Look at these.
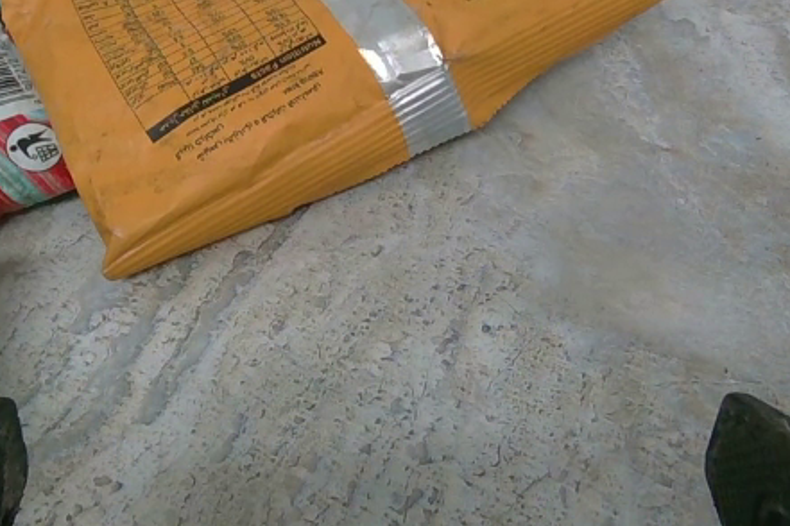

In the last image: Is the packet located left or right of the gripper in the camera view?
left
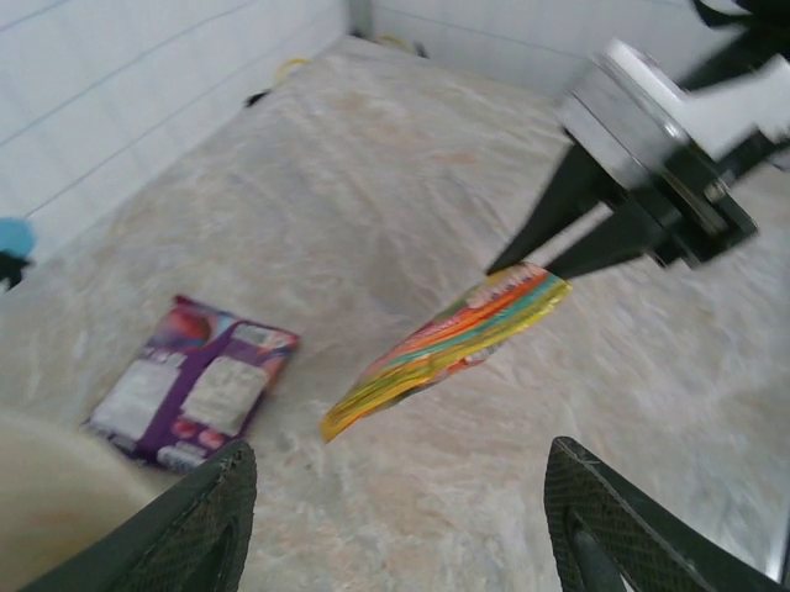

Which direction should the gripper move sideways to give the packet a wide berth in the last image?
left
